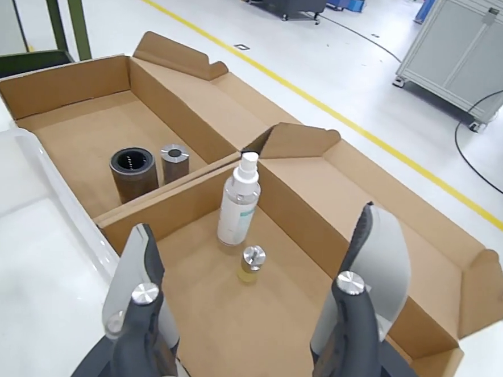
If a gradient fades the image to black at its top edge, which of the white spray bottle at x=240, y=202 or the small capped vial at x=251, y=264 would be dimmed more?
The white spray bottle.

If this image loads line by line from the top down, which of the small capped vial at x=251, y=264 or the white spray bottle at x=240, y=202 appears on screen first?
The white spray bottle.

